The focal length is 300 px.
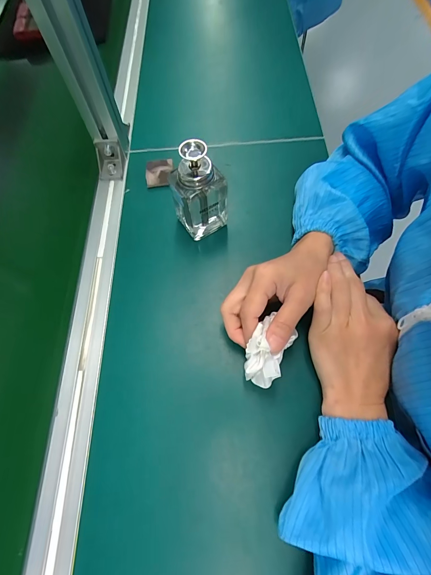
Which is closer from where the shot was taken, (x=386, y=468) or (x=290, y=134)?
(x=386, y=468)

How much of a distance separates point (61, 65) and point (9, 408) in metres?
1.45

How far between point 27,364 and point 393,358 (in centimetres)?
152.4

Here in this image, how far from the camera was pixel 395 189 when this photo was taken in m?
0.35

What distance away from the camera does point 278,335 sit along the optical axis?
27.8 centimetres

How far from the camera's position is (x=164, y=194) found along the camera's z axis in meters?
0.43

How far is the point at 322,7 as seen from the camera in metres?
0.88

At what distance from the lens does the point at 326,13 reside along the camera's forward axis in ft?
3.05

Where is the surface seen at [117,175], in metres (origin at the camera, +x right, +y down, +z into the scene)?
(-0.144, -0.165, 0.428)

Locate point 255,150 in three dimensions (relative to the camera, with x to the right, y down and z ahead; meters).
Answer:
(0.058, -0.203, 0.441)

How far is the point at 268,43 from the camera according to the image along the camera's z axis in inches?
34.33

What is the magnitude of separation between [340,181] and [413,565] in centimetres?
32.7

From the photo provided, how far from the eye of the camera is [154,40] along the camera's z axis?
1.778ft

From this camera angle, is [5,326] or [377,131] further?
[5,326]

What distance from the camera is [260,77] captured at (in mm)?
1008

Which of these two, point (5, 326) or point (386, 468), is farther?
point (5, 326)

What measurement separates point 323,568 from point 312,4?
120.6cm

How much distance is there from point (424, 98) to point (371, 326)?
215 millimetres

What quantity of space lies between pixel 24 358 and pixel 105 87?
137.7 centimetres

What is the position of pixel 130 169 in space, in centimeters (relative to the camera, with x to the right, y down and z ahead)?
(-12.4, -17.3, 42.8)

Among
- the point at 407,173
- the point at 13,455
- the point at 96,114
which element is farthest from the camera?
the point at 13,455

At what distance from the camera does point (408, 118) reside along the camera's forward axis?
29.2cm

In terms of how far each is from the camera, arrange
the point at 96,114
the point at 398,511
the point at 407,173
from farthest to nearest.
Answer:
the point at 96,114 → the point at 407,173 → the point at 398,511
